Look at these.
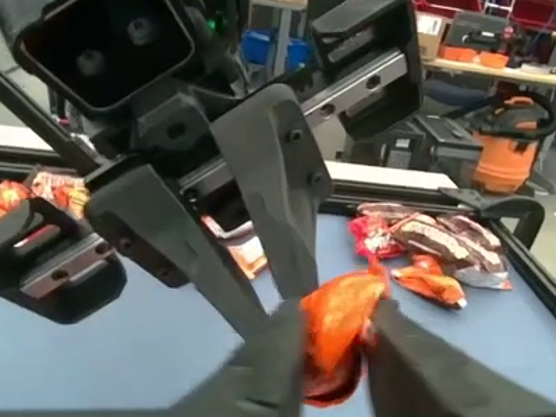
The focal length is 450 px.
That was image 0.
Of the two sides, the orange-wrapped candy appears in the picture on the right.
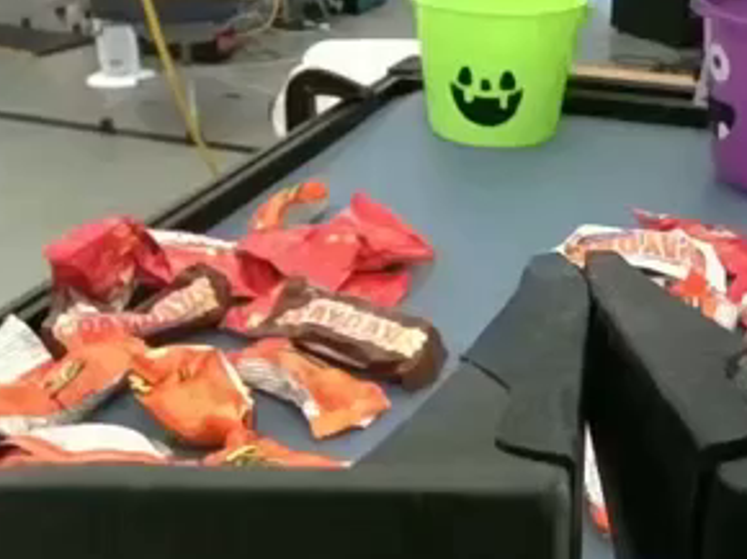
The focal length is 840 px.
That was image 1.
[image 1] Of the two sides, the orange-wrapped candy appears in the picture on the left.
